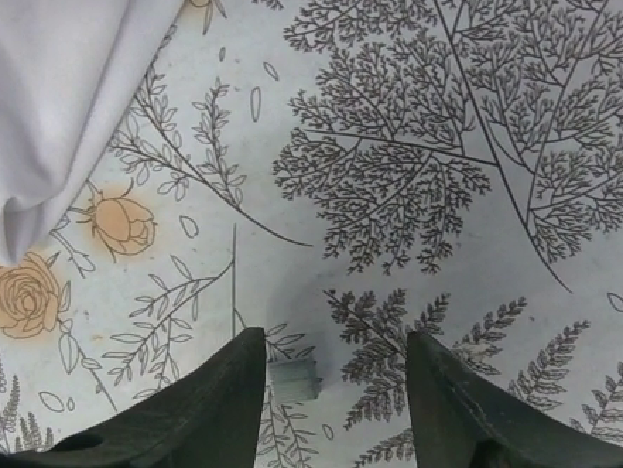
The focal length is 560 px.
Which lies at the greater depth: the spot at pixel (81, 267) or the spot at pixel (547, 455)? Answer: The spot at pixel (81, 267)
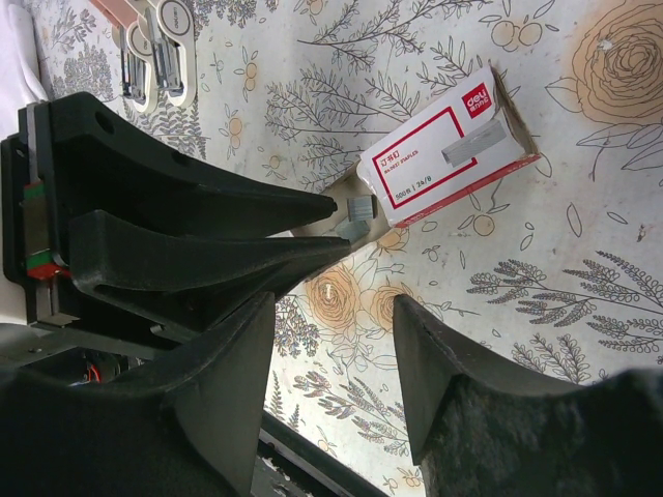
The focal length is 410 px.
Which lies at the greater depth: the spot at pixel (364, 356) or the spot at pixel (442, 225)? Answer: The spot at pixel (364, 356)
